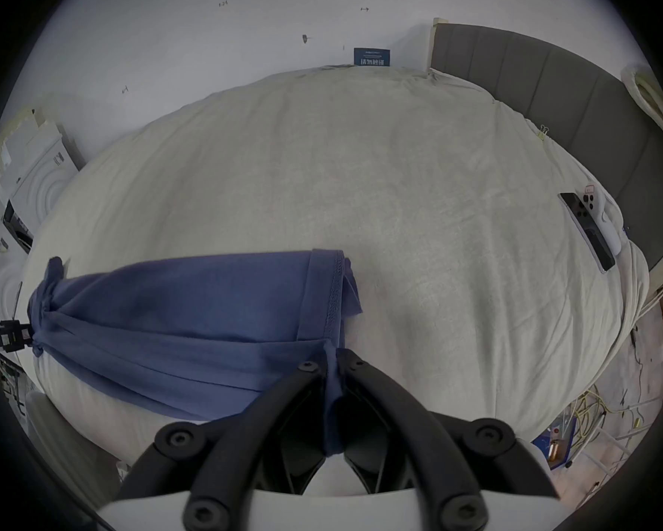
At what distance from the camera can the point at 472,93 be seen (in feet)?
1.313

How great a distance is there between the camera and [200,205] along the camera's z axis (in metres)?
0.212

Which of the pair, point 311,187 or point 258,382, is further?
point 311,187

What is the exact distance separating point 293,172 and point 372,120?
180mm

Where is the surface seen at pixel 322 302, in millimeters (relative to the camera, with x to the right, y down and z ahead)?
(-6, 25, 140)

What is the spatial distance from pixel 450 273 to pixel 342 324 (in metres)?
0.097

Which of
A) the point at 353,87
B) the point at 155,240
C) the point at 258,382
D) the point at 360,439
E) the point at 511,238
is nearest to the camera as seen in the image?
the point at 360,439

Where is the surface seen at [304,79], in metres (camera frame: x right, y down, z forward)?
(-0.092, -0.610, 0.520)

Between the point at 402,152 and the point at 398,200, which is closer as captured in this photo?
the point at 398,200

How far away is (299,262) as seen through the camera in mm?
165

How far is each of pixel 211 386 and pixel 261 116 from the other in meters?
0.430

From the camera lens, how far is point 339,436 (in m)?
0.084

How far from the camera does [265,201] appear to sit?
0.206m

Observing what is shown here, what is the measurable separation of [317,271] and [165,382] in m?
0.169

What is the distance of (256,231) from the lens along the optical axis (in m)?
0.188

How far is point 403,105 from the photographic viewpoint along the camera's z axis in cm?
32.9

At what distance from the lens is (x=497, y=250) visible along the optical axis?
0.163m

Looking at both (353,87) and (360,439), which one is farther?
(353,87)

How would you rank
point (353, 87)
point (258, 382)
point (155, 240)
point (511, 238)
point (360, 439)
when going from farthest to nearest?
1. point (353, 87)
2. point (155, 240)
3. point (511, 238)
4. point (258, 382)
5. point (360, 439)

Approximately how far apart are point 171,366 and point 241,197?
183 millimetres

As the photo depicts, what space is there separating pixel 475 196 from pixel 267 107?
17.10 inches

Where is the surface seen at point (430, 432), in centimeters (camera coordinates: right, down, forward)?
(2.8, 4.7, 4.4)

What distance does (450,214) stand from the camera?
187mm
